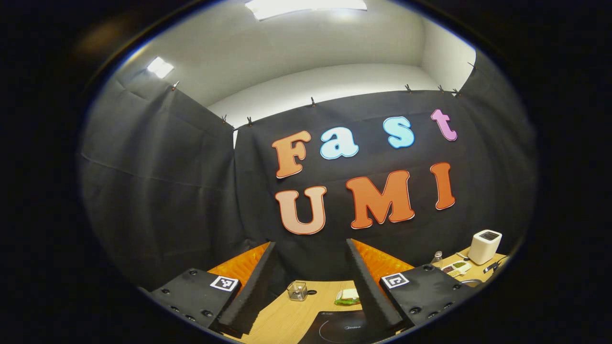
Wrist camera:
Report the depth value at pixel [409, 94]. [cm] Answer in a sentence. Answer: From the lens, pixel [409, 94] is about 70.2cm away.
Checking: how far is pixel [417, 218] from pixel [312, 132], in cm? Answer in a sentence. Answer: The distance from pixel [417, 218] to pixel [312, 132] is 77.0cm.
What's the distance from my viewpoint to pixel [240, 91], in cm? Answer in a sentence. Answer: The range from the camera to pixel [240, 91] is 215.8cm.
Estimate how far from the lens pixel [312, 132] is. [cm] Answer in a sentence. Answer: Pixel [312, 132] lies at roughly 84.7cm from the camera.
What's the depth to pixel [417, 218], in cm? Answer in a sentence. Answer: Along the camera's viewing axis, pixel [417, 218] is 53.4cm out.
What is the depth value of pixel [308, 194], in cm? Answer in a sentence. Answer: Looking through the camera, pixel [308, 194] is about 75.4cm away.
